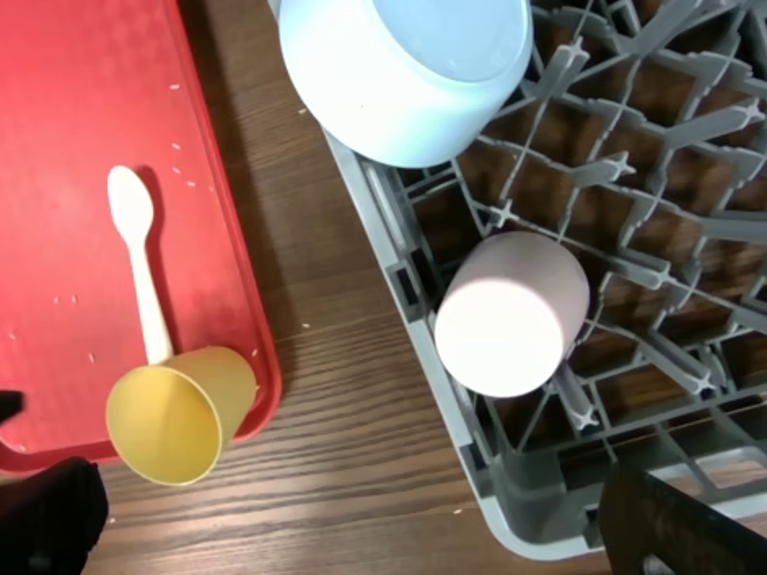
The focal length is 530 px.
Could you work out the full three-part move from my fingertips to the red tray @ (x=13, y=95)? Use centimeters. Answer in JSON. Use signs: + is right and up and forward.
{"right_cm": -25.2, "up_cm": 4.3, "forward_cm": 34.5}
Is the grey pegged plastic rack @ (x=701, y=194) sitting left or right of the fingertips? Answer in JSON.
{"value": "right"}
Is the target, the white spoon, left or right of where the fingers are? Answer in JSON.
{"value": "left"}
I need the approach-axis distance from the fingertips to the yellow cup. Use centimeters. Answer in JSON.
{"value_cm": 23.7}
Sideways, where's the yellow cup compared to the fingertips? Use centimeters. Answer in JSON. Count right as positive.
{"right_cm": -12.0}
Determine if the end effector, advanced 18 cm along its pointing direction, would still be short of the white spoon. Answer in JSON.
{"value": true}
